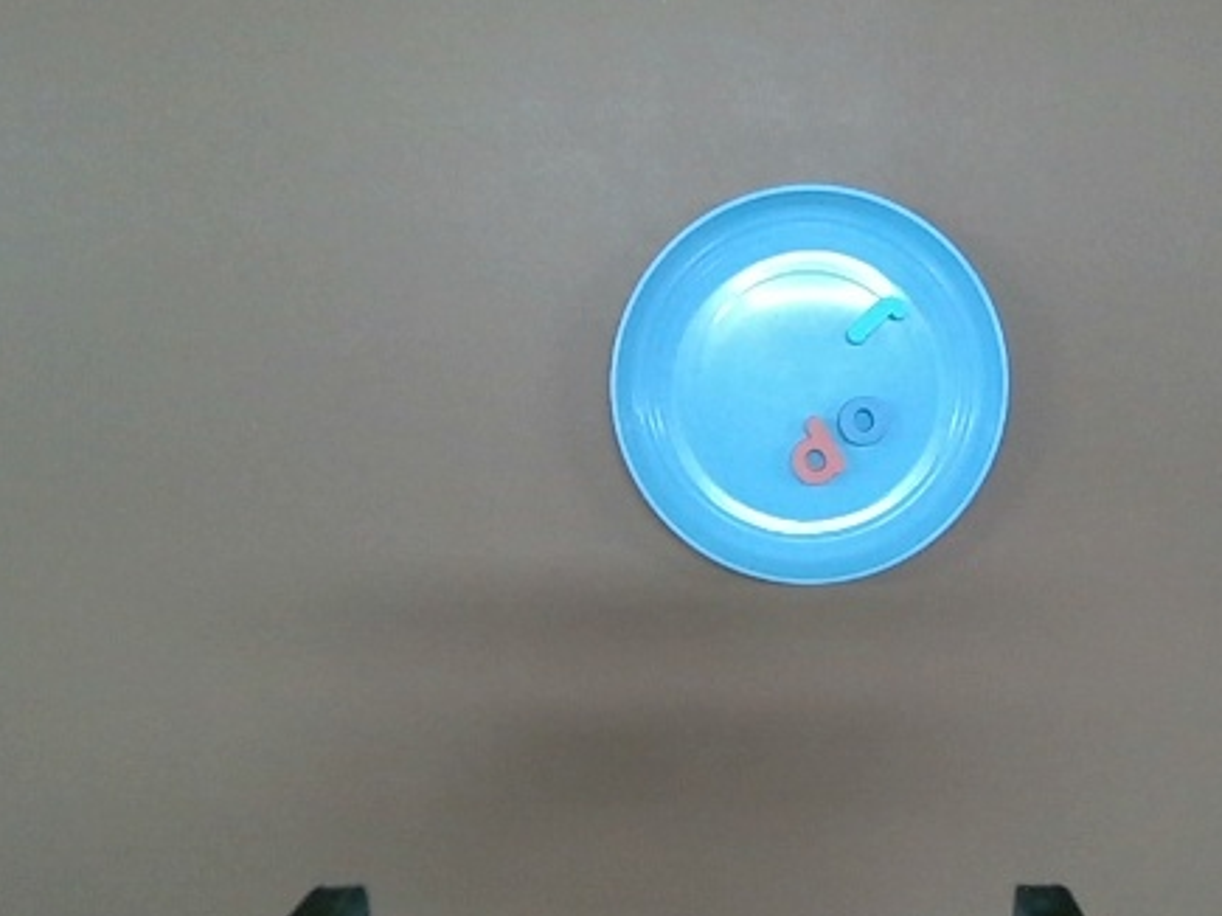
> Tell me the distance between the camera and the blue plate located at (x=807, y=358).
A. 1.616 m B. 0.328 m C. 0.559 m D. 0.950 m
C
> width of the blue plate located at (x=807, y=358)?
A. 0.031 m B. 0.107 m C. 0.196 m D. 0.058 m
C
